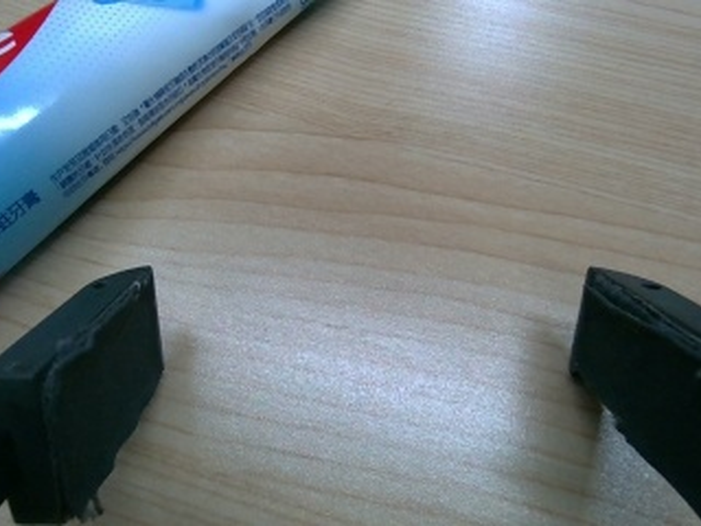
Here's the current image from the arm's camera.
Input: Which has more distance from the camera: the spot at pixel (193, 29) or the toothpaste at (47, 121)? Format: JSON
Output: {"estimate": "spot at pixel (193, 29)"}
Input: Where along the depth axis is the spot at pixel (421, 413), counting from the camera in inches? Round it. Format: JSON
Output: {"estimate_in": 4}
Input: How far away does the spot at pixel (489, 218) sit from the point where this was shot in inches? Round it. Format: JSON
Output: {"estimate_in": 5}
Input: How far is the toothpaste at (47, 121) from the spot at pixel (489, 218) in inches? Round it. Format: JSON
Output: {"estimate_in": 4}
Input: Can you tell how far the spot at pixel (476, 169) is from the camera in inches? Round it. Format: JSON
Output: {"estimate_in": 5}
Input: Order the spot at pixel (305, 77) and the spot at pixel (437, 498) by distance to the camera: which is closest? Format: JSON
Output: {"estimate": "spot at pixel (437, 498)"}
